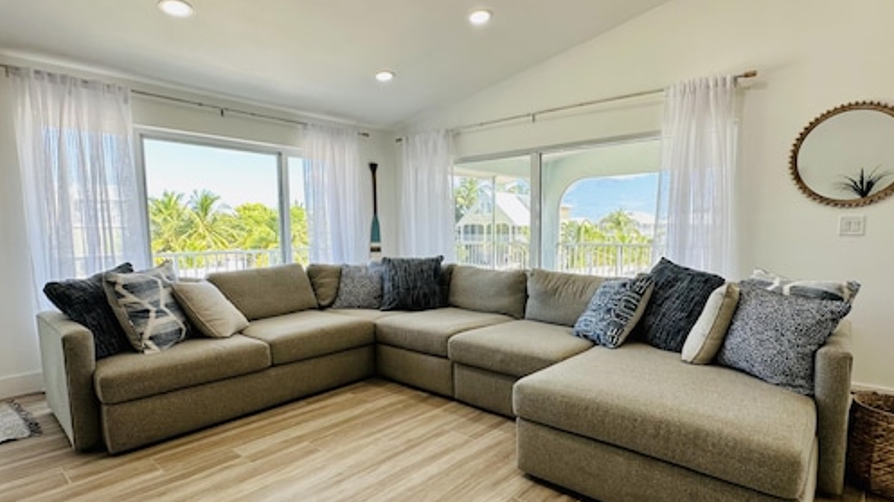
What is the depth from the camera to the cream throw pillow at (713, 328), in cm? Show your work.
Opposite edges: (733, 281), (691, 365)
Real size parallel to the image plane ≈ 43.5 cm
Size in pixels = √((733 - 691)² + (365 - 281)²) = 94 px
Focal length ≈ 470 px
Depth = focal length × real size / size in pixels = 470 × 43.5 / 94 = 217.5 cm
